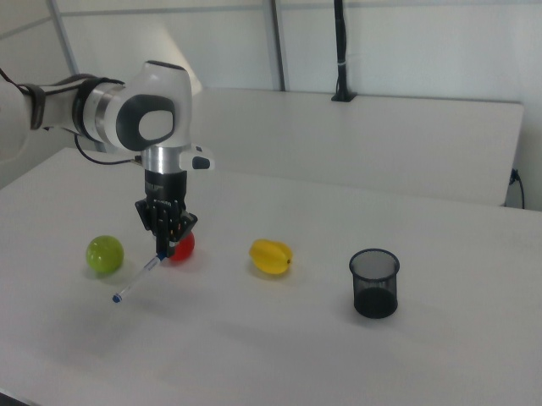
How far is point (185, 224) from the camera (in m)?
0.933
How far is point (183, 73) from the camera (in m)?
0.849
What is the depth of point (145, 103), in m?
0.782
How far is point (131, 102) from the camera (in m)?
0.772
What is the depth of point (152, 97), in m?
0.802
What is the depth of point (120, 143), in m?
0.792
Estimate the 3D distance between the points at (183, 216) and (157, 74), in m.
0.259
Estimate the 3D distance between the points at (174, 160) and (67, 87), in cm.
20.4
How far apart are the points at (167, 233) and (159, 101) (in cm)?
27.0
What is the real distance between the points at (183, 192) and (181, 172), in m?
0.037
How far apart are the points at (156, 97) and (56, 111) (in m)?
0.153
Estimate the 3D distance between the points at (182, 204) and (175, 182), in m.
0.052
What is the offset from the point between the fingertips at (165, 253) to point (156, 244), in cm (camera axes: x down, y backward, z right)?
-1.9, 1.0, -1.6
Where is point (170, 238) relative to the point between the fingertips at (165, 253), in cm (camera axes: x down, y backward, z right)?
-3.1, 3.7, 1.7
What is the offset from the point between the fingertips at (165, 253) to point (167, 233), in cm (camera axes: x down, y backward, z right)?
-4.0, 3.6, 1.1
